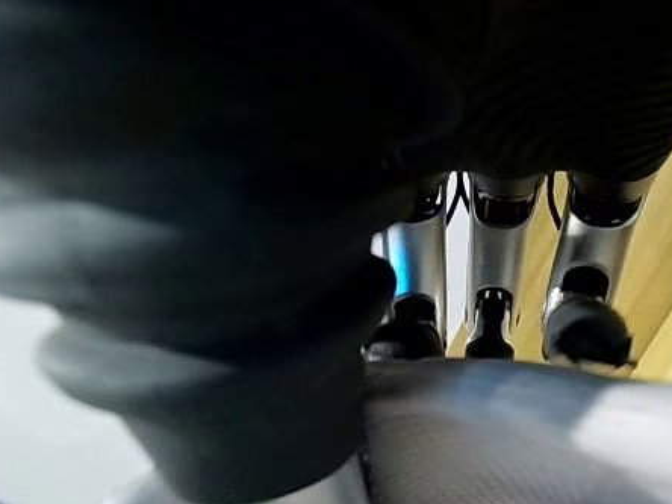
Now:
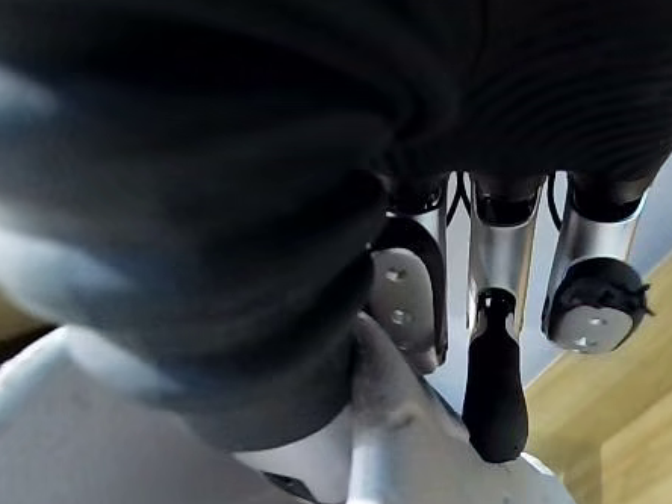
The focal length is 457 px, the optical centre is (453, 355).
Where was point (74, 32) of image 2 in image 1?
on the gripper
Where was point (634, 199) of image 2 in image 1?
on the gripper
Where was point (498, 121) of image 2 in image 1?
on the gripper
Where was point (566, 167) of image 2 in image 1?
on the gripper
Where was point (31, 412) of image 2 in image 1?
out of view
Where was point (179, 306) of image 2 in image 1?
on the gripper
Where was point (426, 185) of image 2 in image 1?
on the gripper
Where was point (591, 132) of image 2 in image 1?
on the gripper
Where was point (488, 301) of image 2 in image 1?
on the gripper
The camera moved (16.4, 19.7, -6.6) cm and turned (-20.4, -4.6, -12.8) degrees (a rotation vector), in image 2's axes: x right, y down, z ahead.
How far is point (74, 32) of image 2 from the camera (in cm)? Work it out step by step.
In image 1: it moves with the camera, so can't triangulate
Depth by eye ≈ 3.5 cm
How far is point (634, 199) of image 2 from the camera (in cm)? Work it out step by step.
In image 1: it moves with the camera, so can't triangulate
Depth by eye ≈ 9.3 cm
